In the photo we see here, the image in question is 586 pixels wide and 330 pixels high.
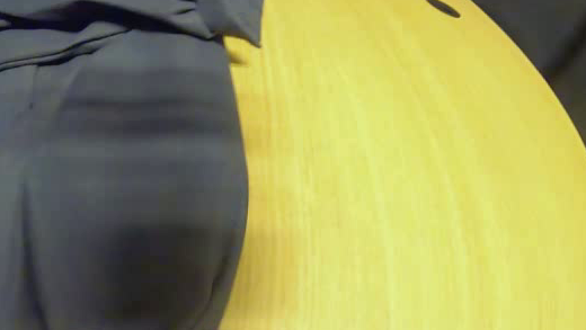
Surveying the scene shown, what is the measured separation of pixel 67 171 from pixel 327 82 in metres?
0.192

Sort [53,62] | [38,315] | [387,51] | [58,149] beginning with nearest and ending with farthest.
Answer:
[38,315]
[58,149]
[53,62]
[387,51]

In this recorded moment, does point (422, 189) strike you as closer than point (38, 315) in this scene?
No

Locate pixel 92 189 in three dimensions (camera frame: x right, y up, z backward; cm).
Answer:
(-9.4, -1.3, -15.2)

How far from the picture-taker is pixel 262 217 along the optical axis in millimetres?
184

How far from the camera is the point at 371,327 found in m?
0.165

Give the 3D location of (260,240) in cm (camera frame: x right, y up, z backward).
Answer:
(-1.5, -4.2, -17.6)

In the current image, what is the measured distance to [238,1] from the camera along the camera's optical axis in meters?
0.282

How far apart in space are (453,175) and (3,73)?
0.323 metres

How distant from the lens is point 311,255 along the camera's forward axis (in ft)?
0.587

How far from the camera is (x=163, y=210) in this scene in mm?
157

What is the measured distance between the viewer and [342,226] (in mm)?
194

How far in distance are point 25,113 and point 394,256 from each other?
0.771ft

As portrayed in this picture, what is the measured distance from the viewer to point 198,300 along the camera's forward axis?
140mm

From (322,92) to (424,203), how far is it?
0.357 feet

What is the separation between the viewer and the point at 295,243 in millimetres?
180

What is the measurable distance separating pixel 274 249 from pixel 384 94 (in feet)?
0.555

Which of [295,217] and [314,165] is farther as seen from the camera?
[314,165]

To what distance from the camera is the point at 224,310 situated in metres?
0.147

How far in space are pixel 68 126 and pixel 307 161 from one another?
139 mm

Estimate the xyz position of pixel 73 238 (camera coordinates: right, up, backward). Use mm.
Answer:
(-96, -38, -136)

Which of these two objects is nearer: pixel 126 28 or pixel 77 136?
pixel 77 136

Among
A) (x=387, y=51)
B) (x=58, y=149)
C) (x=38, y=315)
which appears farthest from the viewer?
(x=387, y=51)
